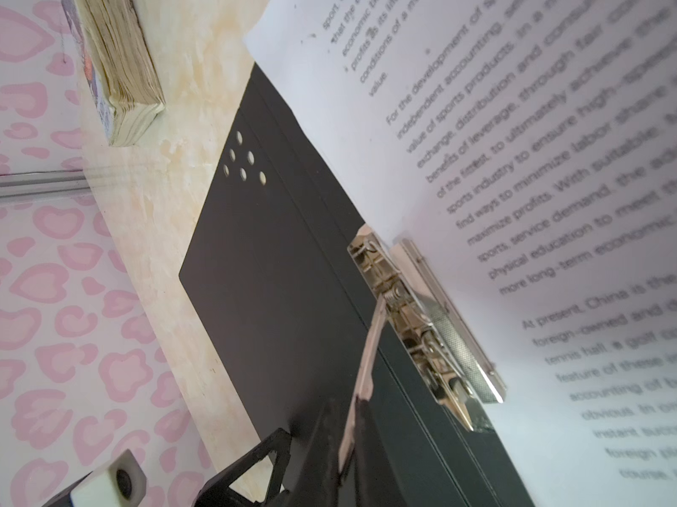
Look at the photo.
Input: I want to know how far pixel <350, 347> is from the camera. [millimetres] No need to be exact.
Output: 165
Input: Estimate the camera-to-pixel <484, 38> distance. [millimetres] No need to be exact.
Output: 85
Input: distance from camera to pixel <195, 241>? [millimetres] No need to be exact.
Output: 280
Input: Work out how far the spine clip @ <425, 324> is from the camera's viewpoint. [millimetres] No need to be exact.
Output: 118
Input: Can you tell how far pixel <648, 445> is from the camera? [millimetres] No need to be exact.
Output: 84
